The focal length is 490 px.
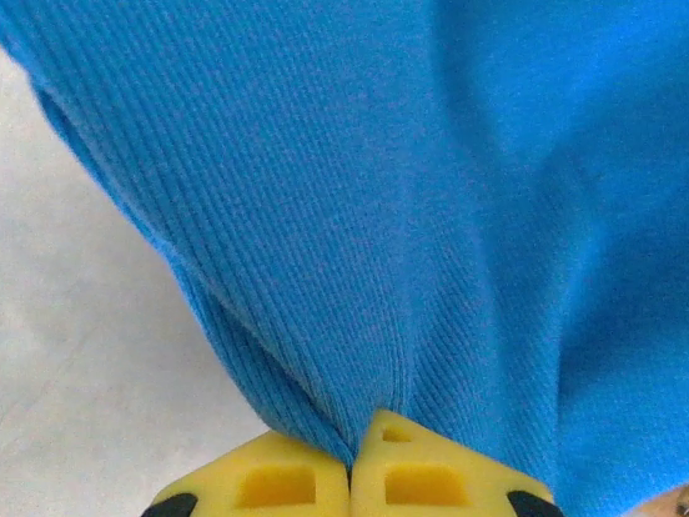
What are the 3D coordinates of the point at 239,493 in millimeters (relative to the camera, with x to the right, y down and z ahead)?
(-14, 32, 66)

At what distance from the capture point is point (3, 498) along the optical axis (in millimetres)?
157

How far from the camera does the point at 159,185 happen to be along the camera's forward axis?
60mm

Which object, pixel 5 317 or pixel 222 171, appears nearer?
pixel 222 171

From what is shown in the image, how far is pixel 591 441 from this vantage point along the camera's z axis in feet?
0.409

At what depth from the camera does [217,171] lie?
0.212 ft

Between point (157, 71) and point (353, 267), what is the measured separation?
0.040m

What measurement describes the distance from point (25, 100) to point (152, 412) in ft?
0.402

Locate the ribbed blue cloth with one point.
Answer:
(452, 202)

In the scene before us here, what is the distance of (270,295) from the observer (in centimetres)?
6.7

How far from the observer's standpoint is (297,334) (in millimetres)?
69

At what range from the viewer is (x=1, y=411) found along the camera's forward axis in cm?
15.9

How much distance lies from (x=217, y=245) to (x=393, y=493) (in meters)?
0.043

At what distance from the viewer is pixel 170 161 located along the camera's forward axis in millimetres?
61

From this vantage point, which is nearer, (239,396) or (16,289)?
(16,289)

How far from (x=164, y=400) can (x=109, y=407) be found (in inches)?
0.78

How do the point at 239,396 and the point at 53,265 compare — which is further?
the point at 239,396

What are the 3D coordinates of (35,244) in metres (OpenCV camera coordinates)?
(-0.107, -0.005, 0.169)
